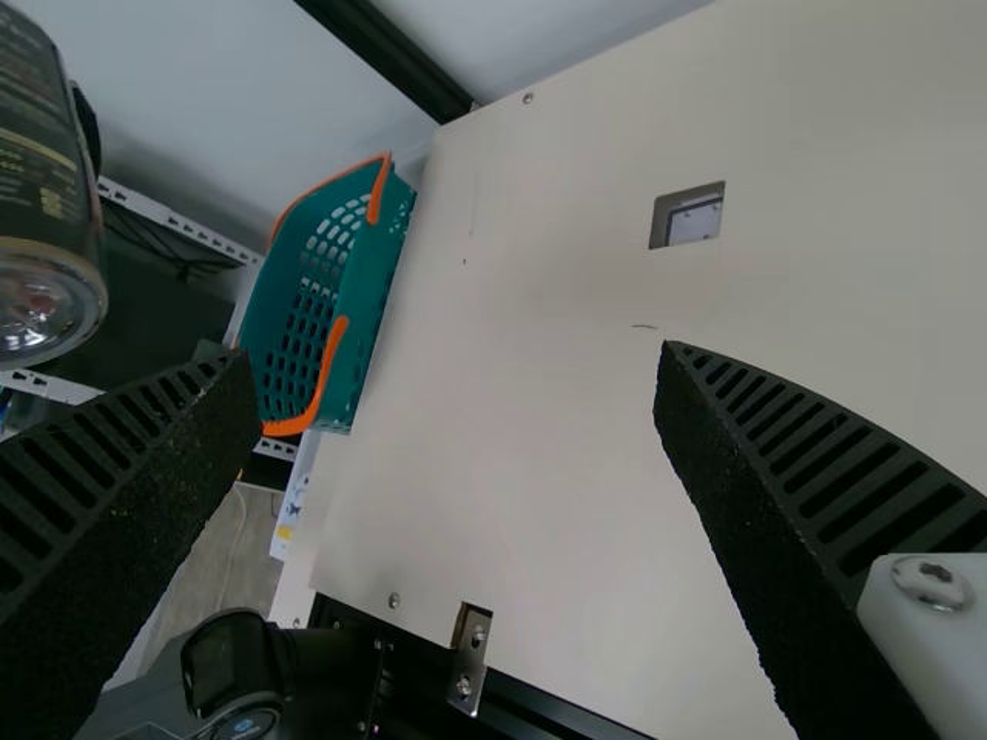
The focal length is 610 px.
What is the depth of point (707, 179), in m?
0.49
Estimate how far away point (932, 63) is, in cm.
39.9
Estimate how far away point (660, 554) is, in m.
0.41
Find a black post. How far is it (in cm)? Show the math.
Location: (387, 54)
Edges: (372, 66), (401, 32)
Apparent size = sqrt((401 - 372)^2 + (66 - 32)^2) = 45 px
True size ≈ 5.2 cm
Distance from the camera = focal length * true size / apparent size = 610 * 5.2 / 45 = 70.5 cm
